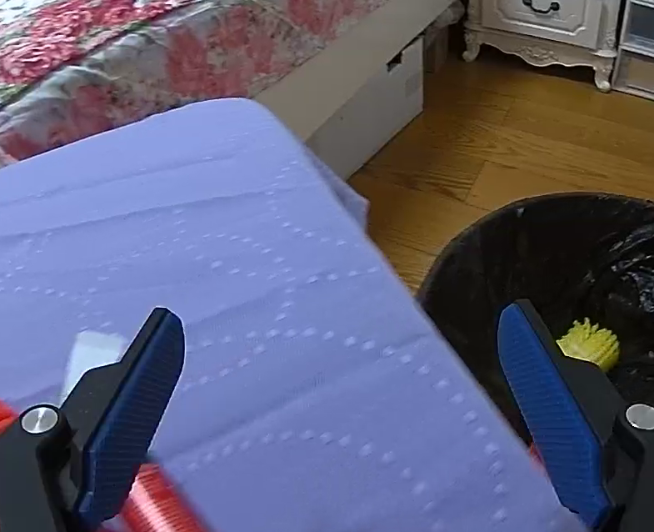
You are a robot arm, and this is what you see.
Compute the depth of the lilac-covered table at (x=250, y=258) in camera coordinates. In cm, please. Return JSON.
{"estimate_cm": 23.8}
For this image, is the camera closer to the spot at (x=337, y=434) or not, when compared with the spot at (x=527, y=497)? Return JSON.
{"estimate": false}
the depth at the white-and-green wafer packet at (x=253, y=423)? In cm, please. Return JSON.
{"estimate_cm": null}
